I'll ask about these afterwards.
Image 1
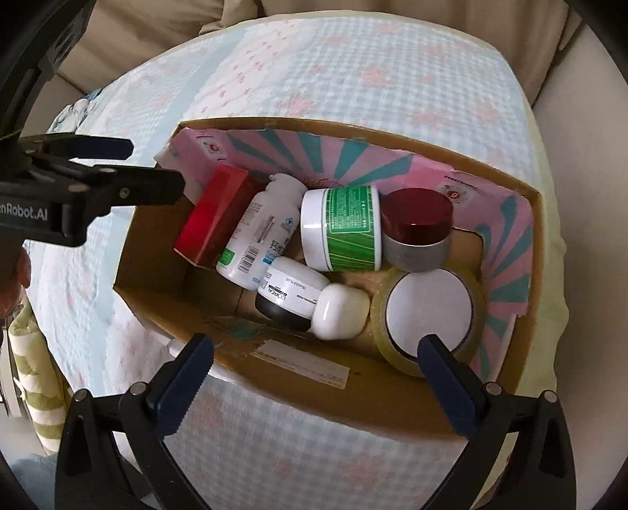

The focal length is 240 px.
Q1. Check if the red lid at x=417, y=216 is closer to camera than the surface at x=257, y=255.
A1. Yes.

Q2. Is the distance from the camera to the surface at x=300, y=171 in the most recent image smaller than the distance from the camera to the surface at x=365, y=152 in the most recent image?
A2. No.

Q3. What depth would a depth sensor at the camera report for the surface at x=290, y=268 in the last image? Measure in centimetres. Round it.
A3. 18 cm.

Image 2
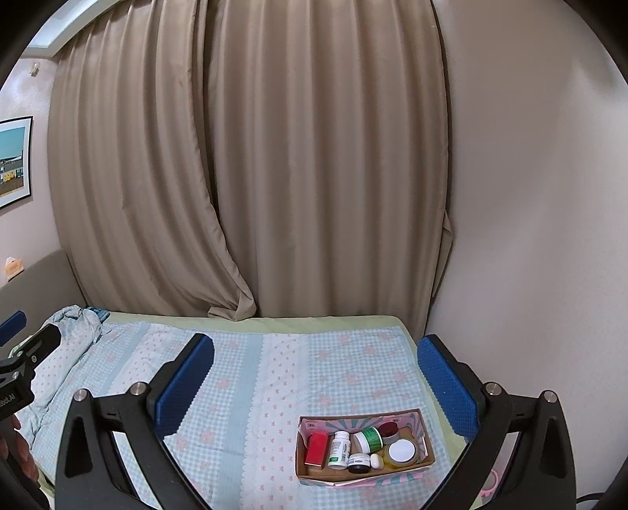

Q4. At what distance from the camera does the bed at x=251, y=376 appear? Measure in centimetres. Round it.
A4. 74 cm.

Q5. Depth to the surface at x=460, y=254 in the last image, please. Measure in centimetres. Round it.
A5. 77 cm.

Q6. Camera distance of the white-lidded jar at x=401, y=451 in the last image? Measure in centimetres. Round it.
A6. 44 cm.

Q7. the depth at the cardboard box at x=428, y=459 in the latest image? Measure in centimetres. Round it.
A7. 37 cm.

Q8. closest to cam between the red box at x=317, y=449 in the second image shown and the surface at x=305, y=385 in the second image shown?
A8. The red box at x=317, y=449 in the second image shown.

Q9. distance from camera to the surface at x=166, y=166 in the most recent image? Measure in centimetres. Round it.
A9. 76 cm.

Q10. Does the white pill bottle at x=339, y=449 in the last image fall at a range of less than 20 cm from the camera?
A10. No.

